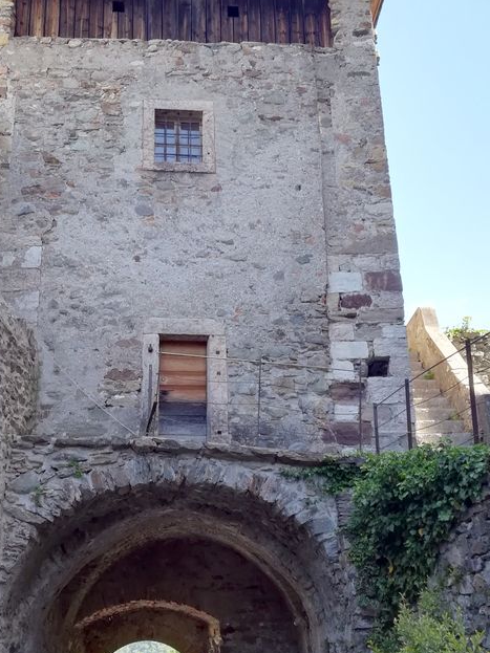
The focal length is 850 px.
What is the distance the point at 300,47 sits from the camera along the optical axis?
974cm

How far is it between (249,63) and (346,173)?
1.74 m

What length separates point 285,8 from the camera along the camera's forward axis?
32.7 feet

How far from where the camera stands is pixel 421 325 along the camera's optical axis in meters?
10.8

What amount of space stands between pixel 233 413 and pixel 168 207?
2309 mm

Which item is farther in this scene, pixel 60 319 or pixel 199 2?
pixel 199 2

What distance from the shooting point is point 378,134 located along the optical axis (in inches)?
370

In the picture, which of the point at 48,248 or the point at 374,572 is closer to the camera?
the point at 374,572

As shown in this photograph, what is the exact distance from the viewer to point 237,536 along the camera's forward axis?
8896mm

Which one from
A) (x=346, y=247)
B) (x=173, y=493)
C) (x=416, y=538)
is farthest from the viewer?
(x=346, y=247)

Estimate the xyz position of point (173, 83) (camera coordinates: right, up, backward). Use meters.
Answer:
(-0.80, 2.72, -9.40)

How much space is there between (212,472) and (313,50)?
5215 mm

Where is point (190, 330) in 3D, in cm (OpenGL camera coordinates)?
(-54, -4, -837)

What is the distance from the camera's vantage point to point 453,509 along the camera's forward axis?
5.95 meters

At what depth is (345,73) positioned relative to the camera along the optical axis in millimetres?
9655

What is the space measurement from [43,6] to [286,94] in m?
3.00

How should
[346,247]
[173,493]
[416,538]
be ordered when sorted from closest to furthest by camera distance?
1. [416,538]
2. [173,493]
3. [346,247]

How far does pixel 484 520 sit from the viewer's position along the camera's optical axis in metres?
5.66

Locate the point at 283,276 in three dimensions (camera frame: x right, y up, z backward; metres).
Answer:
(0.40, 0.52, -8.74)

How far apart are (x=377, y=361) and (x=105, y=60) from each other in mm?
4495

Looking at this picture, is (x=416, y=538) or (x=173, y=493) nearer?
(x=416, y=538)

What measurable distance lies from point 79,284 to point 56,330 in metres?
0.54

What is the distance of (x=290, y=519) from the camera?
7.20m
